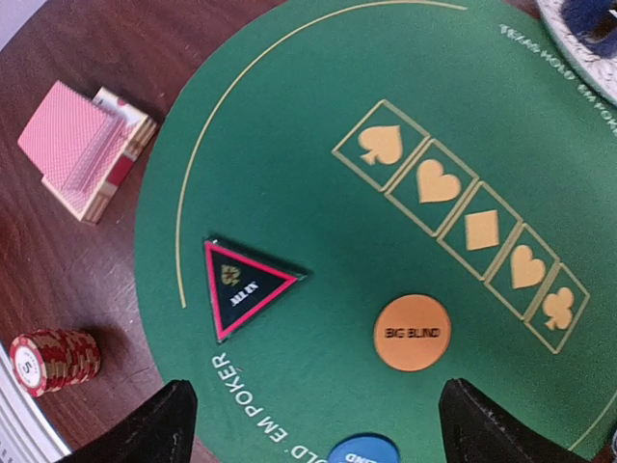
Determine if the orange marker disc at (x=412, y=327) sits right or left of the triangle marker at (x=245, y=284) in the picture. -> right
would the gripper's fingertips end up short of the orange marker disc at (x=412, y=327) after going 3.6 centimetres forward? -> yes
